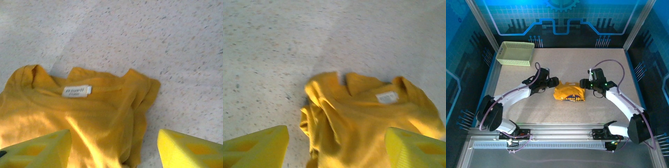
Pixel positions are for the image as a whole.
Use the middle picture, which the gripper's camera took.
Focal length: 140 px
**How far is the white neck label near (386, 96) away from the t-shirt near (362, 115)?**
Around 74 millimetres

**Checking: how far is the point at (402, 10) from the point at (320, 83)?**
Around 351 millimetres

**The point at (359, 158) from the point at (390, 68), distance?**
Around 234 millimetres

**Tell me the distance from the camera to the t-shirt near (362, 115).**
Around 163 millimetres

